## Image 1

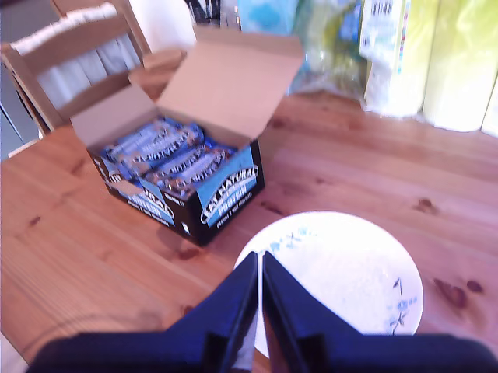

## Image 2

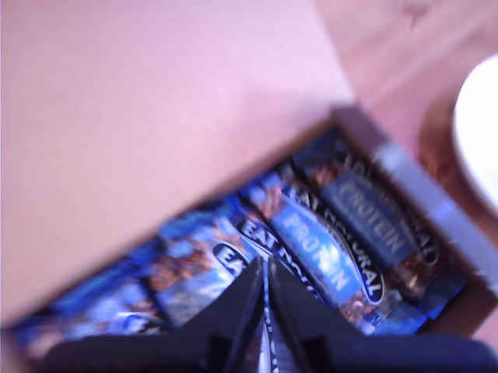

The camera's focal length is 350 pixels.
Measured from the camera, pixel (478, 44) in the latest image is 15 inches away.
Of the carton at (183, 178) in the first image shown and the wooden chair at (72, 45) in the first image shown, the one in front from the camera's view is the carton.
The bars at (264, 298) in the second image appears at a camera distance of 5 inches.
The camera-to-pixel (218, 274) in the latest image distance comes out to 7 inches.
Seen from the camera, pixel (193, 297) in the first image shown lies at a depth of 16 inches.
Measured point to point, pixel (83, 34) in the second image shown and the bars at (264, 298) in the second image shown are 5 inches apart.
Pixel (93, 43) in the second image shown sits 6 inches from the camera.
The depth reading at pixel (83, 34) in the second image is 6 inches.
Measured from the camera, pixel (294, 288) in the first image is 4 inches away.
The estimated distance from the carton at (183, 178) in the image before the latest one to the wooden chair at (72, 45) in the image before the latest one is 22 inches.
